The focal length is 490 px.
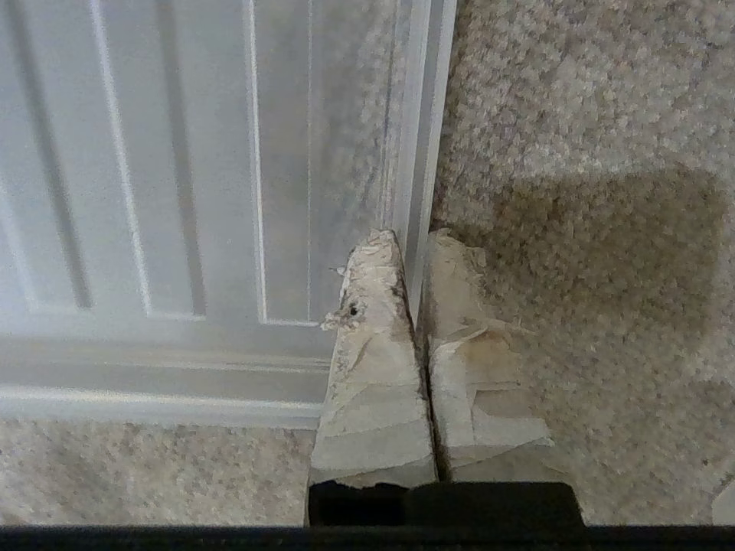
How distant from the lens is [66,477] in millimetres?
201

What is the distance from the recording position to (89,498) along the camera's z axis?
0.21 meters

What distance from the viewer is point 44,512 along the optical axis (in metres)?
0.22

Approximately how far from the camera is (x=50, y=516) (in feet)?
0.73

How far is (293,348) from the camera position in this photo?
0.551 ft

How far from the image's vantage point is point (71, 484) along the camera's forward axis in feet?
0.67

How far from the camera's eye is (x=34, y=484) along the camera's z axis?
207 millimetres
